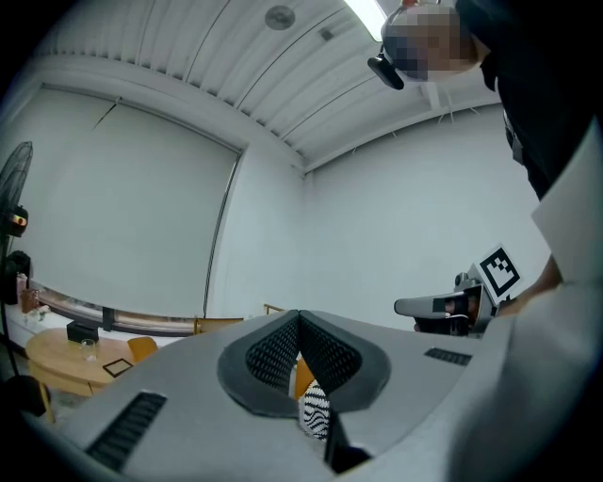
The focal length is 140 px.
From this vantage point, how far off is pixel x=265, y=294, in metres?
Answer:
It's about 1.394 m away.
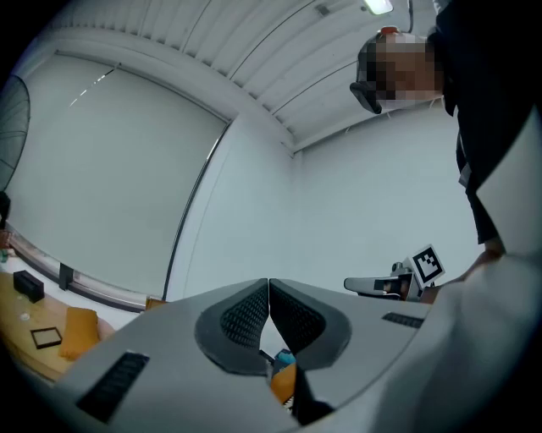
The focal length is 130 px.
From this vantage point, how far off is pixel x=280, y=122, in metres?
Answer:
It's about 1.580 m away.
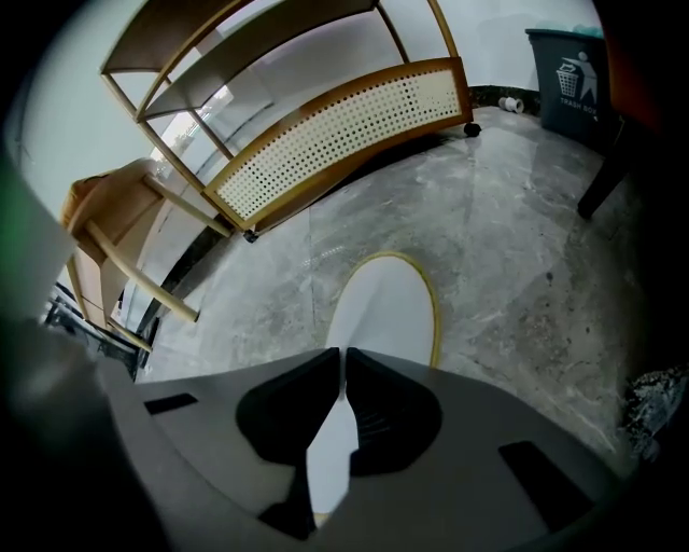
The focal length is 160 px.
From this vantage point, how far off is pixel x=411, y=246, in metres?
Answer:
It's about 0.192 m away.
